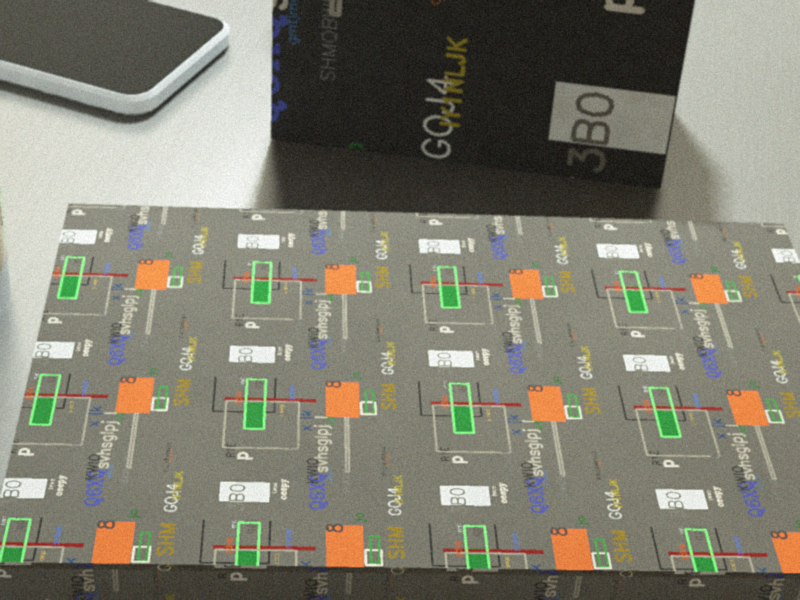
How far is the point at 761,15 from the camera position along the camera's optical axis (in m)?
0.679

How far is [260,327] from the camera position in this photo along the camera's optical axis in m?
0.454

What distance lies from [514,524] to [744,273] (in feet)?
0.445

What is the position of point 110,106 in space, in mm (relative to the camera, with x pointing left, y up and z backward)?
(104, 69, -580)

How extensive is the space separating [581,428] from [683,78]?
24.3 centimetres

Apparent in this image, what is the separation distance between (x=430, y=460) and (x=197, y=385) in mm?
67

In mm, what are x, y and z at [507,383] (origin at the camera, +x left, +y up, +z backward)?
(-29, -23, -441)

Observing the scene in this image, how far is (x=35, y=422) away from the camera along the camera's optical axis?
0.416 metres

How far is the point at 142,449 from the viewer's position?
0.411m

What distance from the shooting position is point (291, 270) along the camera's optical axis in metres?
0.477

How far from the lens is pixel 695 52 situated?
2.125ft

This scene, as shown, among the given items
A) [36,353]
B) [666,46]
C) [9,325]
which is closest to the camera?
[36,353]

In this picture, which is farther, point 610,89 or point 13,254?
point 610,89

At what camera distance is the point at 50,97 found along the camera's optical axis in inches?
23.19

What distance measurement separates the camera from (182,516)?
1.287 ft

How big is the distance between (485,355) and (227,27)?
0.231 metres

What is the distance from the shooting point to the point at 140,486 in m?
0.400

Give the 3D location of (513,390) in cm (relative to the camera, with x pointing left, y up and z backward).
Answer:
(-3.1, -2.4, -43.8)

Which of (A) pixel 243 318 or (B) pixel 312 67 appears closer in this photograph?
(A) pixel 243 318

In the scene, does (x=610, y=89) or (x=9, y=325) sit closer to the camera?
(x=9, y=325)

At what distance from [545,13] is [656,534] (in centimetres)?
20.2

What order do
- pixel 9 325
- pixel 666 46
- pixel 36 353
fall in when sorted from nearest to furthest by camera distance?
1. pixel 36 353
2. pixel 9 325
3. pixel 666 46

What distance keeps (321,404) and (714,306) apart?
4.91 inches
